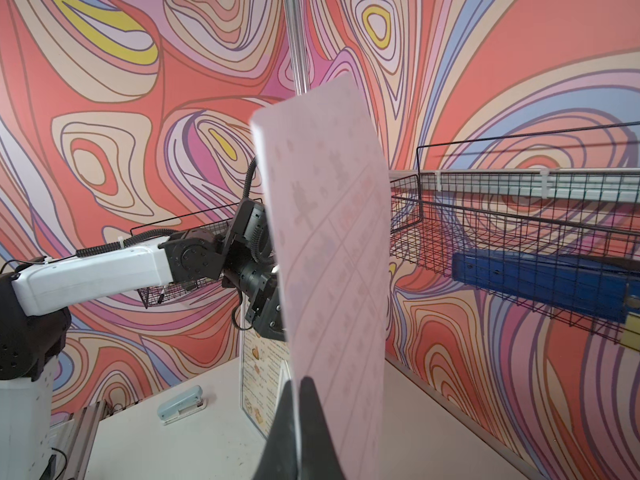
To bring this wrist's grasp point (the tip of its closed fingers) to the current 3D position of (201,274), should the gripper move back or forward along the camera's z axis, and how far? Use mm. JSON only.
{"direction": "forward", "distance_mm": 284}

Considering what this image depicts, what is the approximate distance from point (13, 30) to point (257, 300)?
735mm

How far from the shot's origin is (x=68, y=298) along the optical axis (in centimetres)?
33.5

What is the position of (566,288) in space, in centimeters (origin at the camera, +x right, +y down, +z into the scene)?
(22.3, 4.1, 26.0)

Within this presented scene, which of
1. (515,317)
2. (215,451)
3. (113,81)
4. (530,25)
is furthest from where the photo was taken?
(113,81)

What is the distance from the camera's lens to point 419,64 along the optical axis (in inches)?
20.53

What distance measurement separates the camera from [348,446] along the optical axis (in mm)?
95

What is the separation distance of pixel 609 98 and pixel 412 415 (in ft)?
1.90

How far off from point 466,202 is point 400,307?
1.047 feet

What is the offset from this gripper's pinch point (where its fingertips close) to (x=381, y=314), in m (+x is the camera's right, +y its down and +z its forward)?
(0.036, -0.017, 0.039)

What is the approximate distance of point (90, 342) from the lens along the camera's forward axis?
2.199 ft

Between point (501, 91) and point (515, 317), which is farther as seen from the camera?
point (515, 317)

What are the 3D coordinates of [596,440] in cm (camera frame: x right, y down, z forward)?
(40.1, 27.3, 42.2)

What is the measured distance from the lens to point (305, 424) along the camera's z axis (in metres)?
0.07

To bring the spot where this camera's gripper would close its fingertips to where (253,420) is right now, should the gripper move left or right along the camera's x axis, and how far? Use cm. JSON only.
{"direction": "left", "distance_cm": 14.3}

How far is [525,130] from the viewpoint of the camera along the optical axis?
1.338 feet

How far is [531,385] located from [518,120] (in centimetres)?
40.8

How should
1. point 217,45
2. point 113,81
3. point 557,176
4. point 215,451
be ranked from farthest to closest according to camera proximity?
point 217,45, point 113,81, point 215,451, point 557,176

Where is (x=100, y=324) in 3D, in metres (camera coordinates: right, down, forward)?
(-0.585, 0.209, 0.674)

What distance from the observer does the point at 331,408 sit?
0.09 meters

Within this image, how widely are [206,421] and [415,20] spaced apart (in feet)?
2.94

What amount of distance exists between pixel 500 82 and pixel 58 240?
0.94 meters

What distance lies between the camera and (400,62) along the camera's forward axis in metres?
0.56

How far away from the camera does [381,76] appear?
0.60 metres

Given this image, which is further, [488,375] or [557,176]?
[488,375]

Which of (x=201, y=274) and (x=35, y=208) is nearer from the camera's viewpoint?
(x=201, y=274)

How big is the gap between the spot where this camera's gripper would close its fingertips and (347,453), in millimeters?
25
